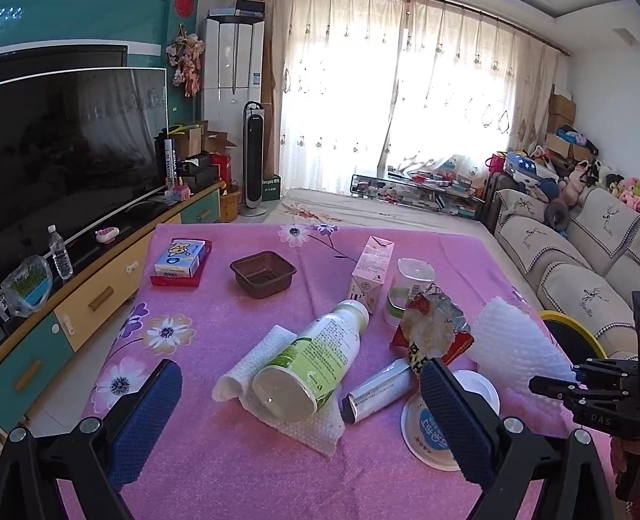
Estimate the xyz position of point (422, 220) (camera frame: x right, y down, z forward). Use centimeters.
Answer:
(82.9, -32.9, 226.2)

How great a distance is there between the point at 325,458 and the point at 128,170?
182.9cm

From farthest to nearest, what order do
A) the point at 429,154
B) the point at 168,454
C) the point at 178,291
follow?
1. the point at 429,154
2. the point at 178,291
3. the point at 168,454

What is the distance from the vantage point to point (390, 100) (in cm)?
248.5

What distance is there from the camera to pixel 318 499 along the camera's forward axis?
16.3 centimetres

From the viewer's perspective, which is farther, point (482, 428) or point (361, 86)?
point (361, 86)

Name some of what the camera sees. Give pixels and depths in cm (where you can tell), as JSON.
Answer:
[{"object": "TV", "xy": [56, 159]}, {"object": "brown tray", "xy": [263, 274]}, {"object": "sleeve", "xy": [517, 345], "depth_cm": 22.8}, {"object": "crumpled snack wrapper", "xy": [431, 326], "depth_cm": 24.8}, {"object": "paper towel", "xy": [295, 427], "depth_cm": 20.9}, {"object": "blue-and-white box", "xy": [181, 262], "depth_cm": 36.4}]

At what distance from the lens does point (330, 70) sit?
2.393 meters

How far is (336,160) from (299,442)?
286.1cm

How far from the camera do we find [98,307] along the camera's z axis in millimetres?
1015

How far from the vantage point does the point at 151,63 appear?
5.131 feet

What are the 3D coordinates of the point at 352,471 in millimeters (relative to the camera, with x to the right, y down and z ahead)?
(28, 163, 184)

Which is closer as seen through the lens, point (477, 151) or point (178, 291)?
point (178, 291)

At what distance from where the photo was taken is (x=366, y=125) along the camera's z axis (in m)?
2.642

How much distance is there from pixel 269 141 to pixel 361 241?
244.0 centimetres

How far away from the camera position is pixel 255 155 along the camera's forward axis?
2.320 m

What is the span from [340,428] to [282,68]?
3.017 meters

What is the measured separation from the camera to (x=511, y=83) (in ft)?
6.808
